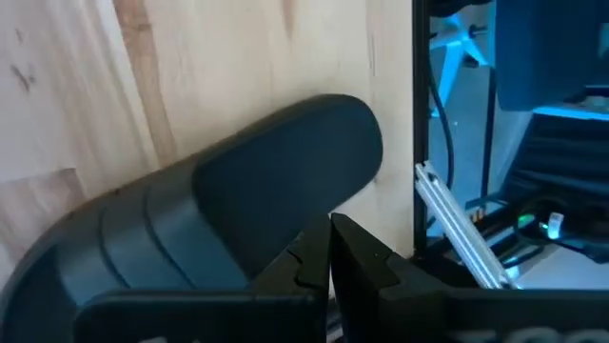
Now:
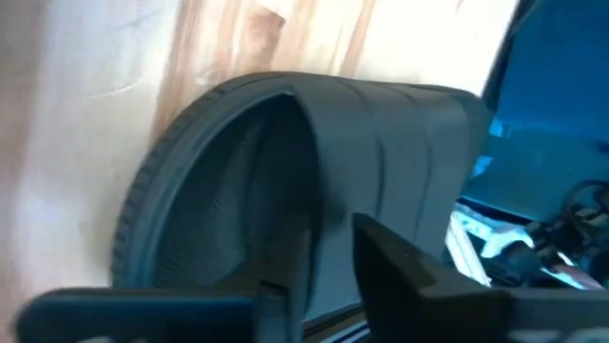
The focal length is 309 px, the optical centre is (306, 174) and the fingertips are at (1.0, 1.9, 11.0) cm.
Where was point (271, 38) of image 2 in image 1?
[72, 185]
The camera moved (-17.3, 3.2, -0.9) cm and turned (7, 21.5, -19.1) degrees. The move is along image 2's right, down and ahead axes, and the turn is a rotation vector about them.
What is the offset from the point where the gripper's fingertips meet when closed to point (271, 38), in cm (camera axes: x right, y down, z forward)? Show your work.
Same point in image 1: (72, 185)
Lens distortion: small
Corrected for the turn = (72, 185) rotated by (-7, -21.5, 19.1) degrees = (-186, 95)
Parallax in x = -186 − 271 = -457 px
Pixels from centre = -186 − 306 = -492 px
Depth = (focal length × move right − pixels from centre × move ahead) / parallax = (309 × (-17.3) − (-492) × (-0.9)) / (-457) = (-5345.7 − 442.8) / (-457) = -5788.5 / (-457) = 12.7 cm
Right of the camera = (x − centre x) × depth / focal length = (271 − 306) × 12.7 / 309 = -1.4 cm
Down from the camera = (y − centre y) × depth / focal length = (38 − 174) × 12.7 / 309 = -5.6 cm
From the fingertips = (right, down, depth) − fingertips = (-1.4, -5.6, 12.7) − (1.0, 1.9, 11.0) = (-2.4, -7.5, 1.7) cm
If I closed now, would that point be between the fingertips? no
